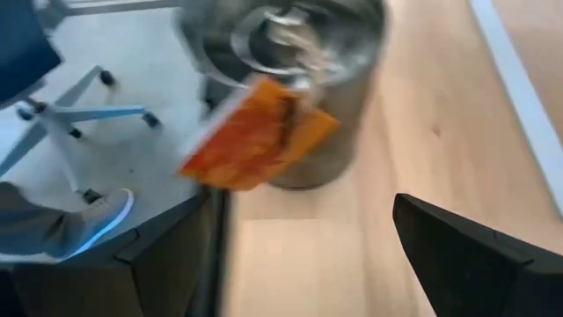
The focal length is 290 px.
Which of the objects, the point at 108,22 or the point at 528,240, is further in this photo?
the point at 108,22

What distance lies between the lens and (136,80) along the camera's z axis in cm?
139.4

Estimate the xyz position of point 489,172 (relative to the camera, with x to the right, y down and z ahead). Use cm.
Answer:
(11.8, 0.8, 16.0)

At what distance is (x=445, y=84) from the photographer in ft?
0.623

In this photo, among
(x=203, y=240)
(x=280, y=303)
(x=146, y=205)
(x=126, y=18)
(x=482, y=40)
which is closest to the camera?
(x=203, y=240)

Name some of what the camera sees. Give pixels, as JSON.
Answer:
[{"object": "pot", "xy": [338, 120]}]

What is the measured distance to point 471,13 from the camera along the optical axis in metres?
0.217

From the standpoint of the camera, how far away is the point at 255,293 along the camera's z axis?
145 millimetres

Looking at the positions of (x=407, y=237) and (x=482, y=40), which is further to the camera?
(x=482, y=40)

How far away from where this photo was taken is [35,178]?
114.8cm

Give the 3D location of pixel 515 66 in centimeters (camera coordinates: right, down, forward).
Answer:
(15.8, -6.1, 19.1)

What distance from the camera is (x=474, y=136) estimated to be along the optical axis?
0.171m

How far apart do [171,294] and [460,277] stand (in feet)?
0.249

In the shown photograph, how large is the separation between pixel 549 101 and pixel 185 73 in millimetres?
1409

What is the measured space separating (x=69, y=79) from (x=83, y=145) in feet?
1.422

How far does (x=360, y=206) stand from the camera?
0.522 feet

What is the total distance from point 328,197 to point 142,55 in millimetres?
1606

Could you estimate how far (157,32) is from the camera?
1.550m
